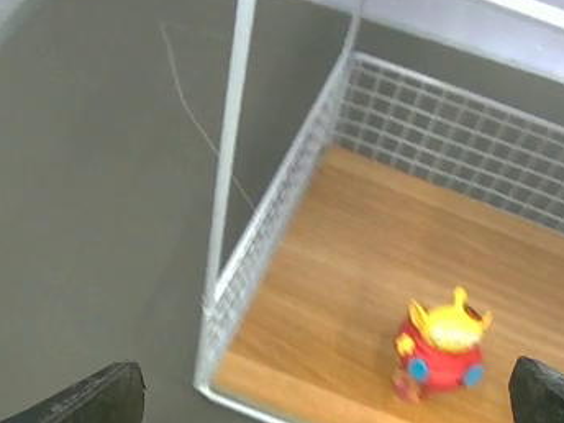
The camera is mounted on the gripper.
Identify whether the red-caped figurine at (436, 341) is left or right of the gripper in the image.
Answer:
right
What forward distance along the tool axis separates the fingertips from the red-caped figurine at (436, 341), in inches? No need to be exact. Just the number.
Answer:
3
